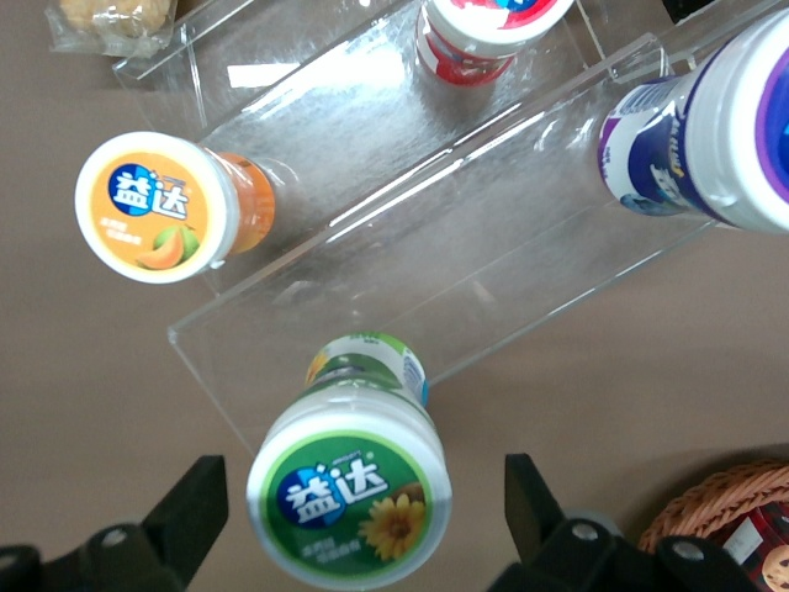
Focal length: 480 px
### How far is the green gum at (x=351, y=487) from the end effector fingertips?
32 millimeters.

